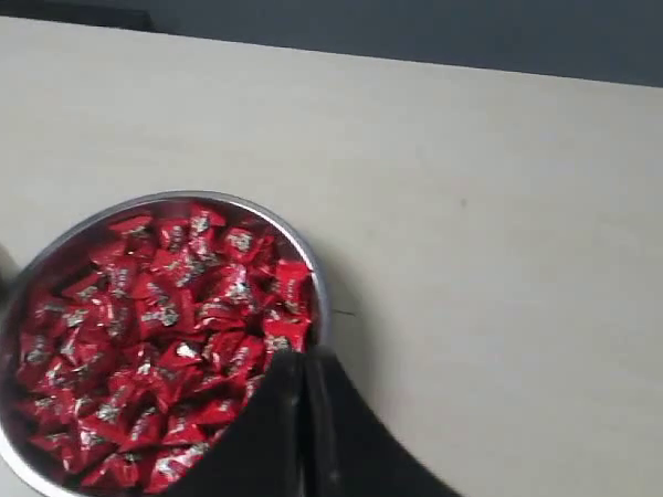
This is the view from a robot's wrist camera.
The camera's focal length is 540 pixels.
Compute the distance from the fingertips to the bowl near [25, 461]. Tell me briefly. roughly 271 mm
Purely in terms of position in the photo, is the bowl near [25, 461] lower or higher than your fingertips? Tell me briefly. The bowl near [25, 461] is lower in the photo.
